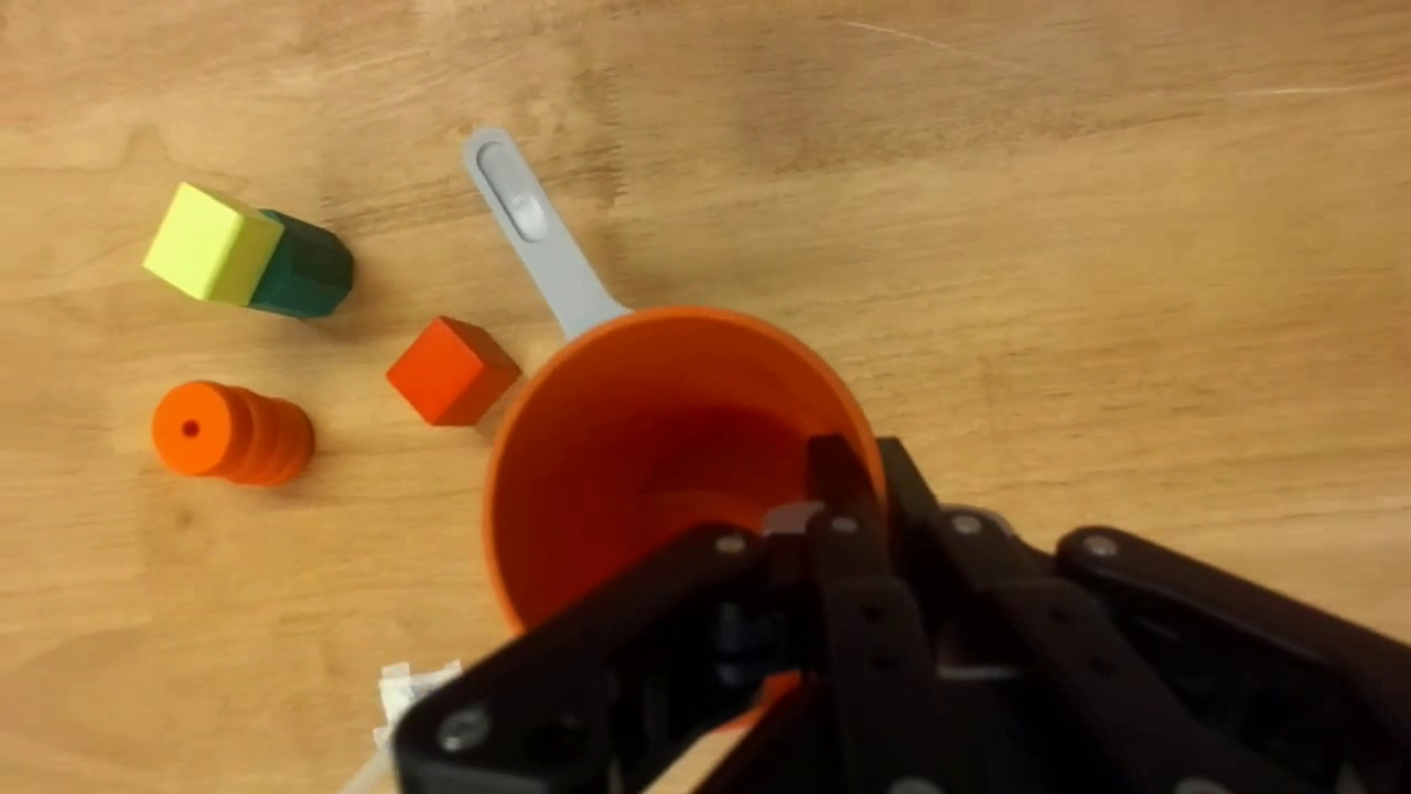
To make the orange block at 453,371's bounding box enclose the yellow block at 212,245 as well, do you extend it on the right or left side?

left

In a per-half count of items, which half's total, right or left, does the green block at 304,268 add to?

left

